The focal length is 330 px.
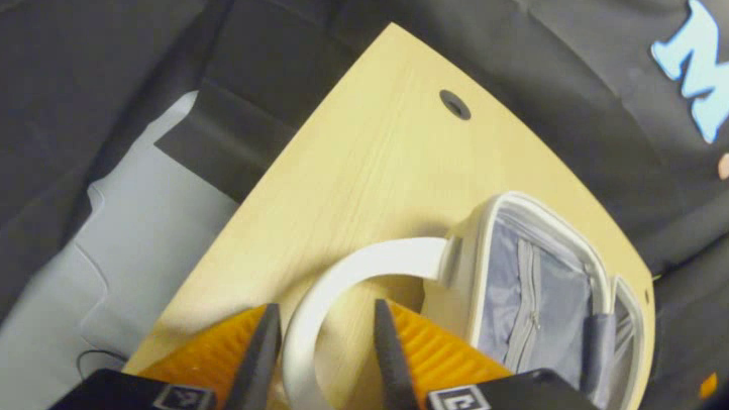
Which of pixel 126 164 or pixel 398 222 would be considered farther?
pixel 126 164

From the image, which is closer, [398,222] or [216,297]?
[216,297]

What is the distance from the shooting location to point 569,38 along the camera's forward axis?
58.6 cm

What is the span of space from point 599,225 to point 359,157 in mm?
665

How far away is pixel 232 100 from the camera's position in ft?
3.19

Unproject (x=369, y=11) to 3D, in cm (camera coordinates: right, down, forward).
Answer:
(2.4, -55.6, 68.8)

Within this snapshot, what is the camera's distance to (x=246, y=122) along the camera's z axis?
102.6 centimetres

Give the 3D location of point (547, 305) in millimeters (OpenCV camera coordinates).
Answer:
(178, 114, 262)

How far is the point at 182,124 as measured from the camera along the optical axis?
3.216 ft

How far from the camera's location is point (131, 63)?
467 mm

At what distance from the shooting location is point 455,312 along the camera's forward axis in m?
0.19

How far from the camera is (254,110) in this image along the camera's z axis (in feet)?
3.22

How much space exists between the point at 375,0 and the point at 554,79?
52.3 cm

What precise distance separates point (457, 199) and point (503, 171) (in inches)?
5.89

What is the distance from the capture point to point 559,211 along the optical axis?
522 mm

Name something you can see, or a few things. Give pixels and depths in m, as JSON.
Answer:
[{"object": "white loop handle", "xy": [331, 347], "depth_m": 0.205}]

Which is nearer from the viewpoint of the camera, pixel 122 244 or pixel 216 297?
pixel 216 297

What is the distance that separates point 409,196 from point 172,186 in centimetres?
85.7
